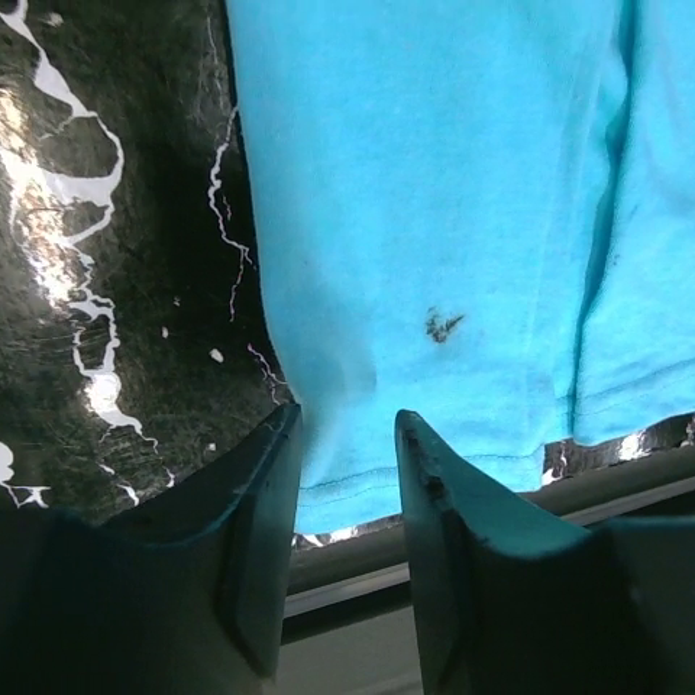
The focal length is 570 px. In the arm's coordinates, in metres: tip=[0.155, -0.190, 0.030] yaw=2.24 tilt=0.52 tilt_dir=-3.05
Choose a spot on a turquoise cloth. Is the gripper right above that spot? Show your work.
Turquoise cloth: at (535, 216)
Where the gripper would land: (333, 399)
Gap right in the picture ≈ 0.060 m
Gap up in the picture ≈ 0.048 m
Picture right, in the arm's axes = (cos(yaw), sin(yaw)) = (cos(2.24), sin(2.24)) = (-0.620, 0.784)
Picture up, in the arm's axes = (-sin(yaw), cos(yaw)) = (-0.784, -0.620)
Move = gap right × picture right + gap up × picture up = 0.060 × (-0.620, 0.784) + 0.048 × (-0.784, -0.620) = (-0.075, 0.017) m
New position = tip + move = (0.155, -0.190) + (-0.075, 0.017) = (0.080, -0.173) m
Length of the move = √((-0.075)² + 0.017²) = 0.077 m
Lined up (within 0.02 m)? 0.077 ≥ 0.02, so no
